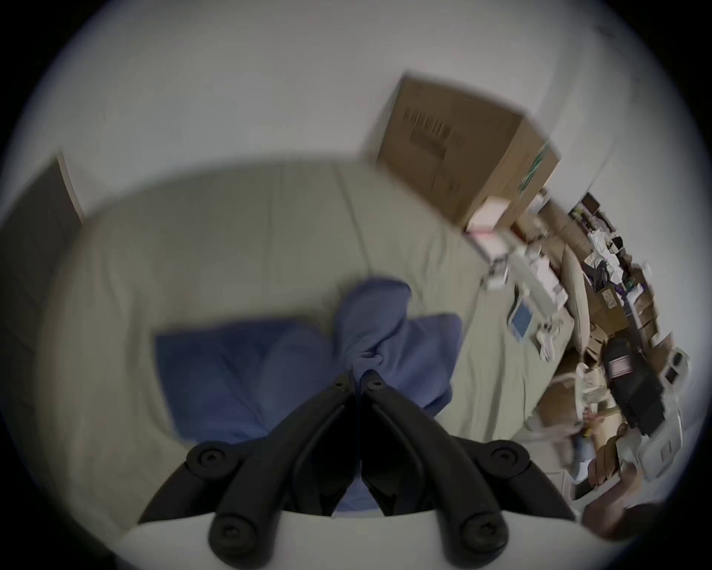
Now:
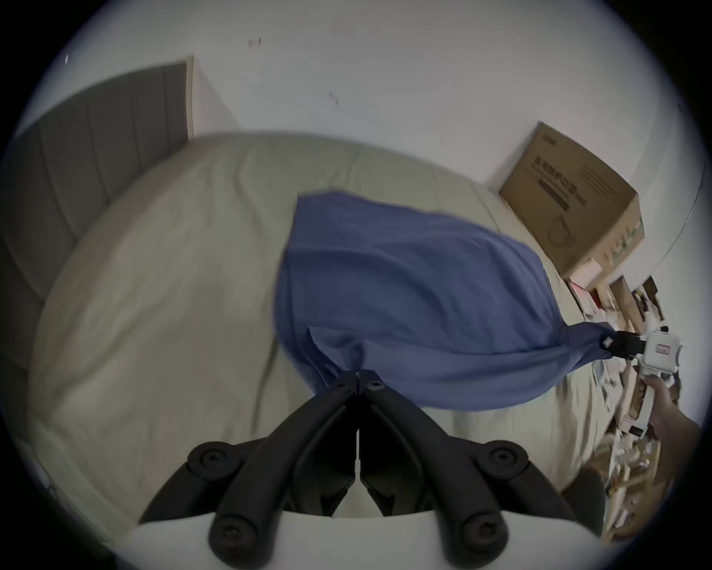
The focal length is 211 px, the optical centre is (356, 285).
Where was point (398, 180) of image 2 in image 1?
[224, 202]
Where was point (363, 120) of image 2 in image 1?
[209, 140]
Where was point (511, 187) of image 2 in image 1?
[388, 147]
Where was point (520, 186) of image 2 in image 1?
[399, 142]
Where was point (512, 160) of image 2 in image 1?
[385, 117]
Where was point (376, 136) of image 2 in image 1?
[227, 149]
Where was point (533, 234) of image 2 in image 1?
[418, 189]
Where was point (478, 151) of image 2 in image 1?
[341, 122]
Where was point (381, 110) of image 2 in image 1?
[222, 123]
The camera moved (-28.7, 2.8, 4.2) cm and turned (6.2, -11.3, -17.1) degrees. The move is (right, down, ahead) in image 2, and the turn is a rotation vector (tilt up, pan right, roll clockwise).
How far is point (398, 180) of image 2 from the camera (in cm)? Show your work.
Same point in image 1: (224, 202)
Lens distortion: too large to triangulate
Depth ≈ 49.3 cm
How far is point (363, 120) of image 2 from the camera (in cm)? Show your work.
Same point in image 1: (209, 140)
Lens distortion: too large to triangulate
Depth ≈ 65.1 cm
